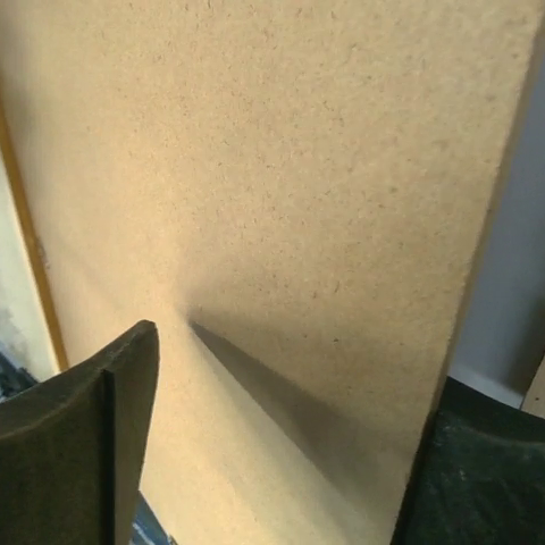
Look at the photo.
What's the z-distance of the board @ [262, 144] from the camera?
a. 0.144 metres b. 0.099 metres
b
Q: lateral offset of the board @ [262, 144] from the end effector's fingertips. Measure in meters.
right by 0.003 metres
